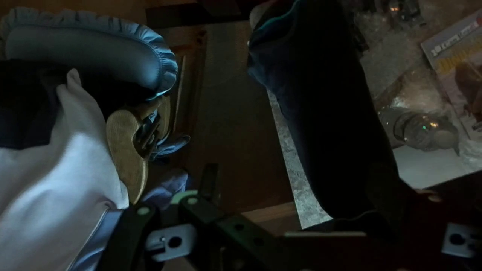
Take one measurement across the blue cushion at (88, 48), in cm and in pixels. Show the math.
Real size ≈ 14.0 cm
Endpoints: (83, 68), (97, 15)
Size in the image = √((97 - 83)² + (68 - 15)²) = 55 px
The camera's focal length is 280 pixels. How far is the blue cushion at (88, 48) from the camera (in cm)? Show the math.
Distance = focal length × real size / size in the image = 280 × 14.0 / 55 = 71.3 cm
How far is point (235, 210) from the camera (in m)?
1.296
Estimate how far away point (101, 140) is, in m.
0.545
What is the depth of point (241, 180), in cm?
126.1
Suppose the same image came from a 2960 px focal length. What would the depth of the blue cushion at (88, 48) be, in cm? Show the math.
Distance = focal length × real size / size in the image = 2960 × 14.0 / 55 = 753.5 cm
